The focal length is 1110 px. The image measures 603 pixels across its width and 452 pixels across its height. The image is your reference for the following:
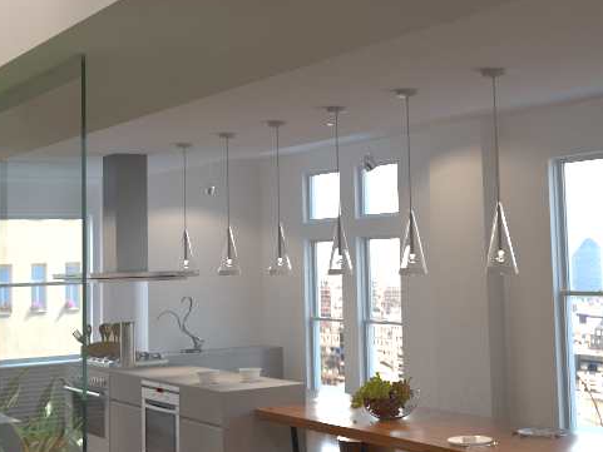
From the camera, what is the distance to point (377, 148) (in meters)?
10.1

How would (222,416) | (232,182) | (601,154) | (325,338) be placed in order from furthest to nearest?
(232,182), (325,338), (601,154), (222,416)

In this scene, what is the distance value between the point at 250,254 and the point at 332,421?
5.66 m

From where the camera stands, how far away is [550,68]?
5310mm

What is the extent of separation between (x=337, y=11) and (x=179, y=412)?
5124 millimetres

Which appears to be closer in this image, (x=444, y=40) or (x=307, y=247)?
(x=444, y=40)

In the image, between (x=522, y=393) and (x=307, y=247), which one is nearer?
(x=522, y=393)

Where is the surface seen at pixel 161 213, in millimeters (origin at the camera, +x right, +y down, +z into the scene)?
(-1432, -135, 11520)

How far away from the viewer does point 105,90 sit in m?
4.08

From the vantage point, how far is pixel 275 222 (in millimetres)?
11833

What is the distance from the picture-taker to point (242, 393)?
7.08 metres

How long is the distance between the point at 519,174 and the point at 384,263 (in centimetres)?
216

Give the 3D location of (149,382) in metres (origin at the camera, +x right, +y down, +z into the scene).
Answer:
(-1.06, 1.09, 7.99)

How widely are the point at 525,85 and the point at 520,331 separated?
122 inches

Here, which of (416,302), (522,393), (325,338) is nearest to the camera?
(522,393)

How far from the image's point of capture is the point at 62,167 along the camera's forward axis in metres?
3.48

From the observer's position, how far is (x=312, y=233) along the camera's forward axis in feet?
36.6

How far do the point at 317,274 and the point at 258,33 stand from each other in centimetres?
829

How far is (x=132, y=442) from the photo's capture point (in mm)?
8274

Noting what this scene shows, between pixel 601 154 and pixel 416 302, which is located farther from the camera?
pixel 416 302

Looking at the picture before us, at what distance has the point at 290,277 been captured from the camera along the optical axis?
11558mm

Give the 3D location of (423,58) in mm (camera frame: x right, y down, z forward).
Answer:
(550, -760, 4971)

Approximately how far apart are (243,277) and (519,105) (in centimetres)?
474
